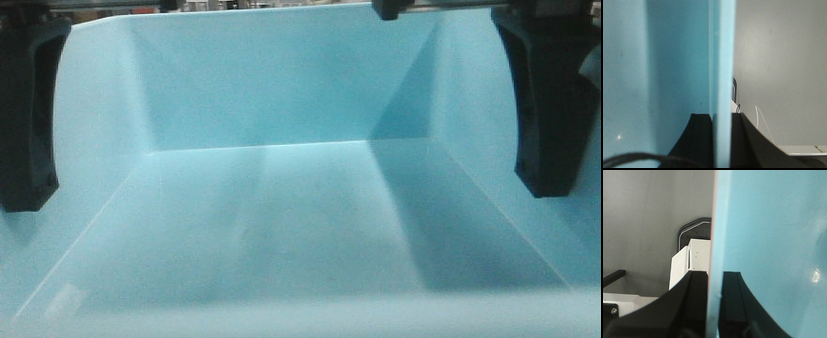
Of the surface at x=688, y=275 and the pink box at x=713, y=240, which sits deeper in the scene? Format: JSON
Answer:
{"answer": "surface at x=688, y=275"}
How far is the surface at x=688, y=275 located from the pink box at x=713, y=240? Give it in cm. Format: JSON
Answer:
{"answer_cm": 3.4}
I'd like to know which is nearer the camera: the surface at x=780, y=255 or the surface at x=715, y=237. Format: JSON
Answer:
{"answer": "surface at x=715, y=237"}
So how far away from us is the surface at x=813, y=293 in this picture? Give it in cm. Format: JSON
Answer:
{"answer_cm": 20.3}
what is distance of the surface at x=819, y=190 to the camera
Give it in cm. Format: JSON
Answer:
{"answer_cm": 17.9}
